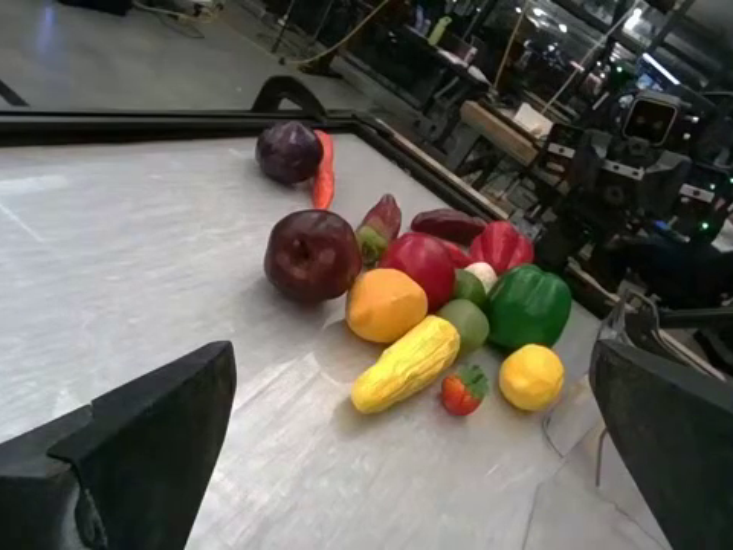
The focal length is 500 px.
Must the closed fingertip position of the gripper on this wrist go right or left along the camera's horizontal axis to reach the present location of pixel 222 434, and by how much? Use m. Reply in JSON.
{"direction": "left", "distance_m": 0.040}

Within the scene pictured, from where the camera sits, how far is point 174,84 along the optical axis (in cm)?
286.0

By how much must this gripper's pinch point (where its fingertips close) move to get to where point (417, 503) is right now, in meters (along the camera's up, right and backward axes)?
(-0.110, 0.019, -0.171)

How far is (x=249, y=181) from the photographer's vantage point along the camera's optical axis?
18.93 inches

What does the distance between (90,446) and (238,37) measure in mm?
4918

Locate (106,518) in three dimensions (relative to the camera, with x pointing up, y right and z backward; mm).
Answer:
(-32, -34, -64)

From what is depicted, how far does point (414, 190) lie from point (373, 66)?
177.75 inches

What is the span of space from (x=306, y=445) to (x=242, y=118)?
411 mm

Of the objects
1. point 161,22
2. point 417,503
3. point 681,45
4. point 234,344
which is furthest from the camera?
point 681,45

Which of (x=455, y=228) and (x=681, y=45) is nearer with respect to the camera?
(x=455, y=228)

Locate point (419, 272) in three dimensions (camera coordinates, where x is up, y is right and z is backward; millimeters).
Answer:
(2, 43, -410)

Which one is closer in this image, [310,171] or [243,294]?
[243,294]

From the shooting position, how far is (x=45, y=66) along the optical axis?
2250 mm

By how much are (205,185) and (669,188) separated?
1.473 feet

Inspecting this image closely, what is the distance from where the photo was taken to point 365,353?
364 mm

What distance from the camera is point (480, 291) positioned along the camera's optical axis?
457mm

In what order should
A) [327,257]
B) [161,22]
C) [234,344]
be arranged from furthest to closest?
[161,22], [327,257], [234,344]

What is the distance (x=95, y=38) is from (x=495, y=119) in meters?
2.307

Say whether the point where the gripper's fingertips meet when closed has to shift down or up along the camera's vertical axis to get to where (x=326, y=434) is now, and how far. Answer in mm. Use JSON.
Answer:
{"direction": "down", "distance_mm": 73}

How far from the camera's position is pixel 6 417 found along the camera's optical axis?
20.7cm

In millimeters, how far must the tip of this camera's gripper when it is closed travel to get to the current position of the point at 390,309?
244

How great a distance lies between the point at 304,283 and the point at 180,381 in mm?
252

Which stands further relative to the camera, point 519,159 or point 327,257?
point 519,159

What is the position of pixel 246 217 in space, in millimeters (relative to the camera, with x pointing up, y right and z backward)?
(49, -103, -427)

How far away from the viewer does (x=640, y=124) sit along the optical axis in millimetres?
531

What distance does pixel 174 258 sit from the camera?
0.339 m

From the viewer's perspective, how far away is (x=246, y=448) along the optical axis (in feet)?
0.833
